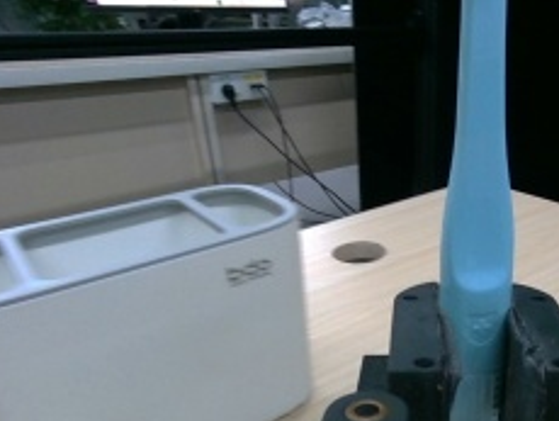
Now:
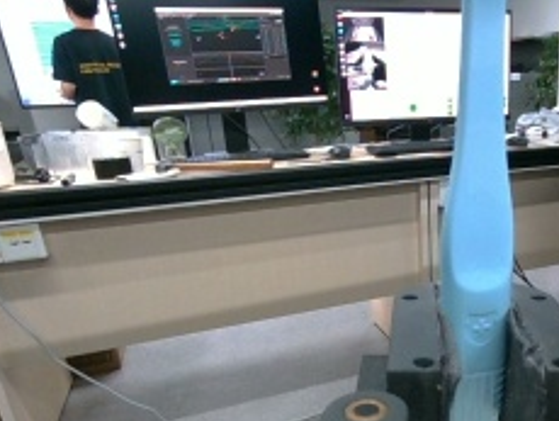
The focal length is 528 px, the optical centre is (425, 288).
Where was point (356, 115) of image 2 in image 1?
[102, 2]
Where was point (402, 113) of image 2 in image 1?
[163, 2]
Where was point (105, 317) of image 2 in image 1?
out of view
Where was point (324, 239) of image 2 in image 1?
[79, 142]
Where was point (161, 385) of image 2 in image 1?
out of view
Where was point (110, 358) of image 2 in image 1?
out of view
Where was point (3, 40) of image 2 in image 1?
out of view
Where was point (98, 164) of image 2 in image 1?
out of view
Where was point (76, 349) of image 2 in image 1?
out of view
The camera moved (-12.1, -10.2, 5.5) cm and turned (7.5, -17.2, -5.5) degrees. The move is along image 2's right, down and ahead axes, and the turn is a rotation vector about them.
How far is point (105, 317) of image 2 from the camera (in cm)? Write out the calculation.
Match in image 1: out of view, so can't triangulate
Depth ≈ 131.7 cm
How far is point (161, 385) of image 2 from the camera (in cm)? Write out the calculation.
Match in image 1: out of view, so can't triangulate
Depth ≈ 178.5 cm
